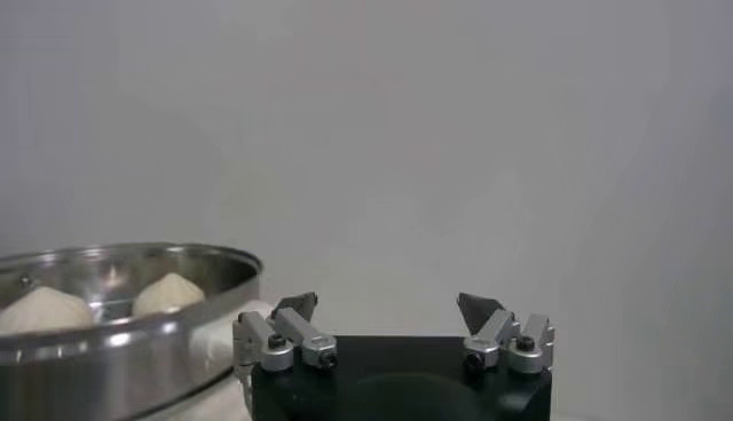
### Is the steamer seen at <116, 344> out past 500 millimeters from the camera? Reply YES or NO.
NO

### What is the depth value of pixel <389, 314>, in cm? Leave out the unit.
57.8

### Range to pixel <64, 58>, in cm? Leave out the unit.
73.5

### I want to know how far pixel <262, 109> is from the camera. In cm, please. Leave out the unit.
61.1

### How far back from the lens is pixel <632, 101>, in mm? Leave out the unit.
455

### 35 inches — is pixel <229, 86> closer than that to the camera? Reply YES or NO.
YES

